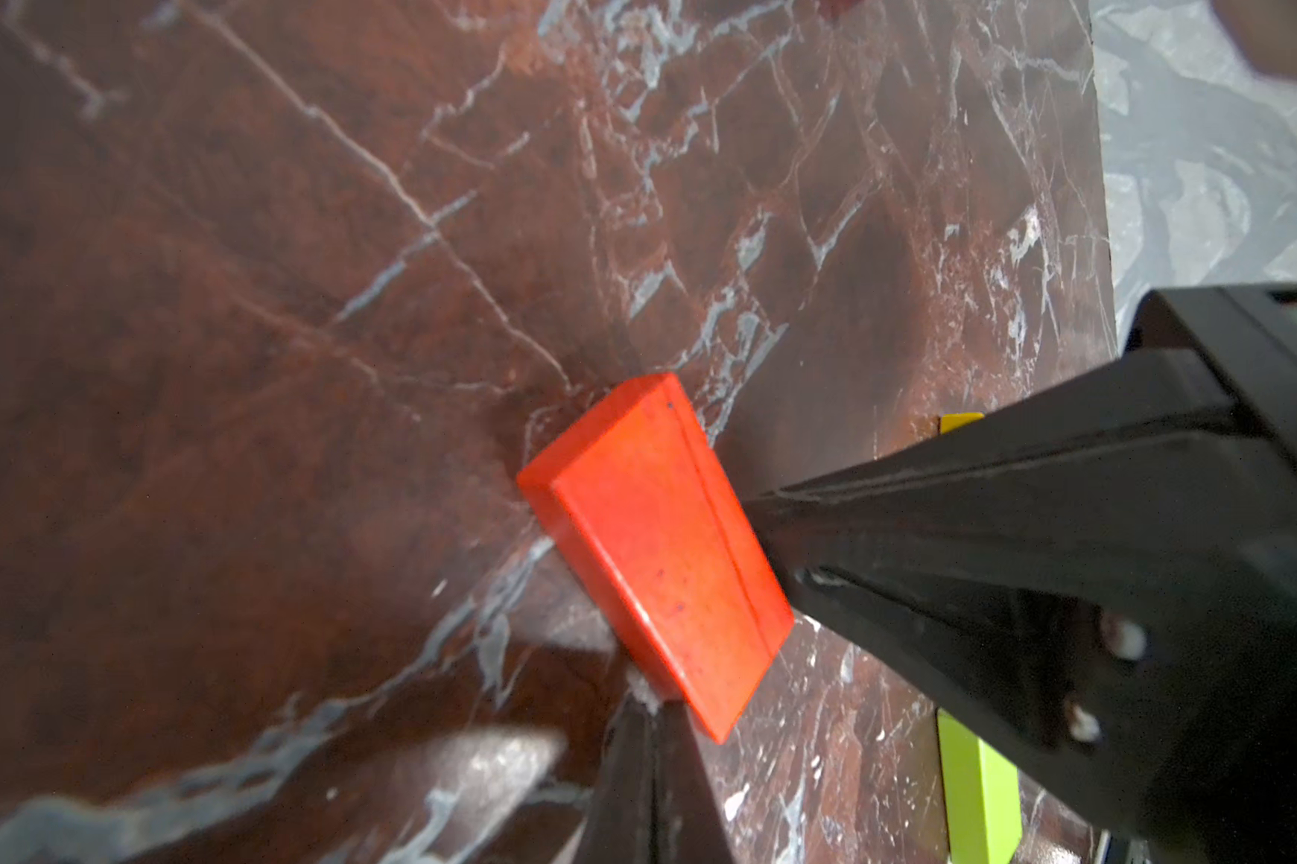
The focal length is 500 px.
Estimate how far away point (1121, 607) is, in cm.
6.7
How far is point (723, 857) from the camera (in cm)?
6.1
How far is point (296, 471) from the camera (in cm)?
6.6
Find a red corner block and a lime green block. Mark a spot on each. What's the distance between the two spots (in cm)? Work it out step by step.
Red corner block: at (626, 488), depth ≈ 8.1 cm
Lime green block: at (979, 774), depth ≈ 17.5 cm
Offset across the image ≈ 15.6 cm
Depth offset = 17.5 - 8.1 = 9.4 cm
Distance = sqrt(offset across the image^2 + depth offset^2) = sqrt(15.6^2 + 9.4^2) = 18.2 cm
